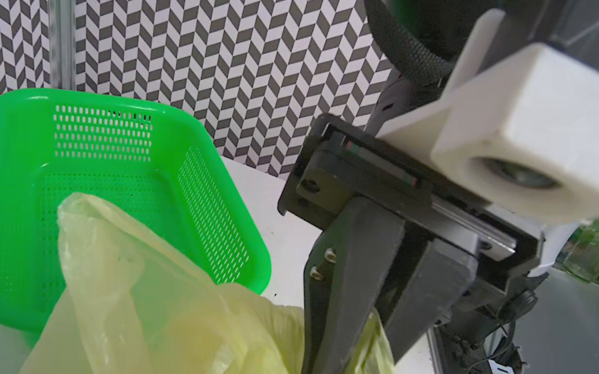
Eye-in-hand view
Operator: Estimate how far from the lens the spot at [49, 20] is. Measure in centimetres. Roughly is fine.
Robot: 63 centimetres.
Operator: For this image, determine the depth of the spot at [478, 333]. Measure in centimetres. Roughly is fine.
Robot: 52 centimetres.
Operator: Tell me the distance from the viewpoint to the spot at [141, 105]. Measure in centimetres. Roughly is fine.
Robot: 54 centimetres.
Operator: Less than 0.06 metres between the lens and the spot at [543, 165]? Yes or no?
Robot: No.
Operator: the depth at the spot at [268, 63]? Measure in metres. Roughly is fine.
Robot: 0.70 metres.
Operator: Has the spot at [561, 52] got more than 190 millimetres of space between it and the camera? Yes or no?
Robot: No.
